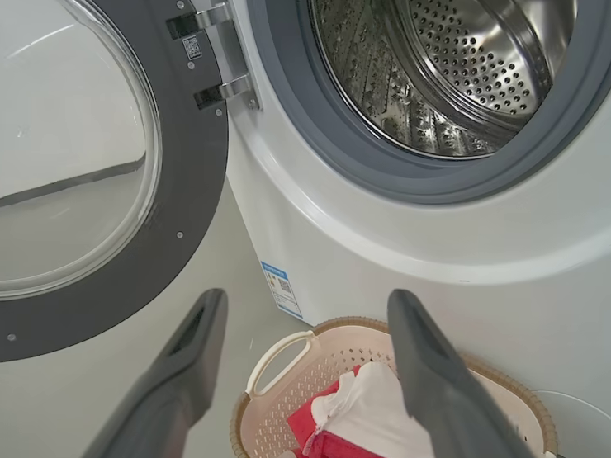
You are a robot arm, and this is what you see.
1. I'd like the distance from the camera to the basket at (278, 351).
around 19.2 inches
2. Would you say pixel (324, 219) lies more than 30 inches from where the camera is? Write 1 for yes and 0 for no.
0
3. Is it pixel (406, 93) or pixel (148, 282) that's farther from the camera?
pixel (406, 93)
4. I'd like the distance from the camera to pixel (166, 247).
around 19.2 inches
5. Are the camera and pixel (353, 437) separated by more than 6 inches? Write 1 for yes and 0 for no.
1
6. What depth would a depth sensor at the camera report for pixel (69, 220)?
around 17.1 inches
